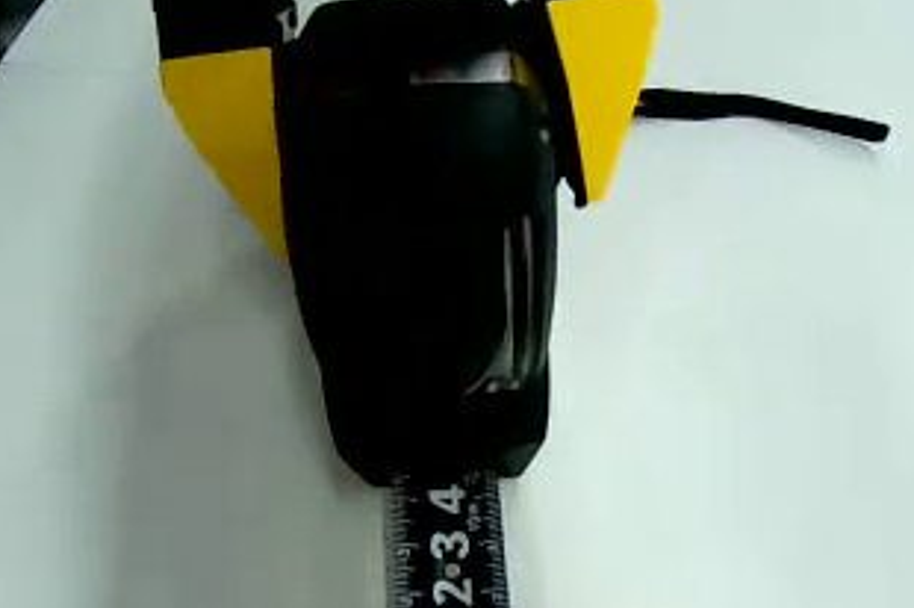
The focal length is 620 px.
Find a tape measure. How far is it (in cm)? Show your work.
Location: (446, 577)
Opposite edges: (390, 593), (505, 582)
Size in pixels = sqrt((505 - 390)**2 + (593 - 582)**2) = 116 px
Actual size ~ 2.3 cm
Depth = focal length * actual size / size in pixels = 620 * 2.3 / 116 = 12.3 cm
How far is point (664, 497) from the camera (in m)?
0.137
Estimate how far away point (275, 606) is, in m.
0.131
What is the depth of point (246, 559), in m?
0.137
